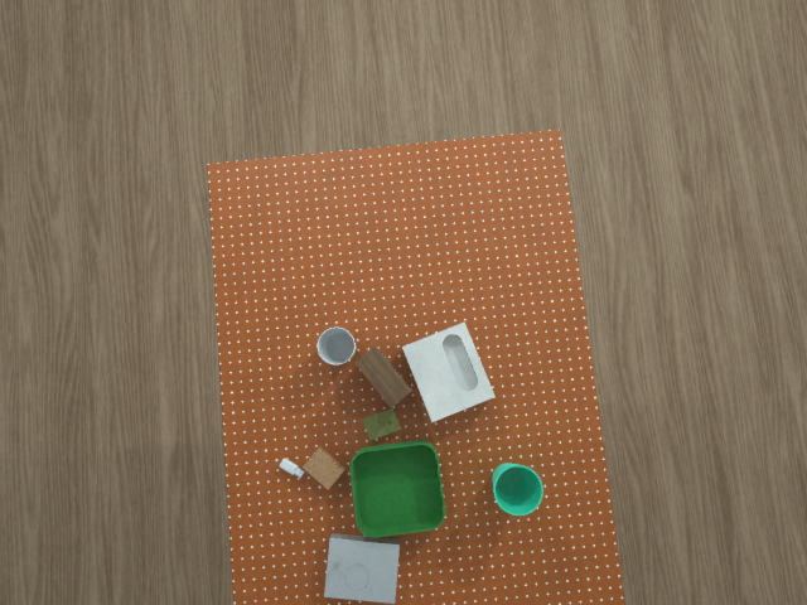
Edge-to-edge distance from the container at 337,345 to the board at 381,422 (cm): 11.0
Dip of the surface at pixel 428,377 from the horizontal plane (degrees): 0
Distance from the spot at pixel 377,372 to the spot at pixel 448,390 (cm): 13.8
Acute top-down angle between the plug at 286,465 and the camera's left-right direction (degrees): 30
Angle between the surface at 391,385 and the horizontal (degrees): 0
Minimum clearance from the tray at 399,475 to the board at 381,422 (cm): 1.1
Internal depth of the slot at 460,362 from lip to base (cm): 1.7
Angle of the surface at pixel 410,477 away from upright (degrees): 90
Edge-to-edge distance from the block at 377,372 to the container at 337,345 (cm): 1.3
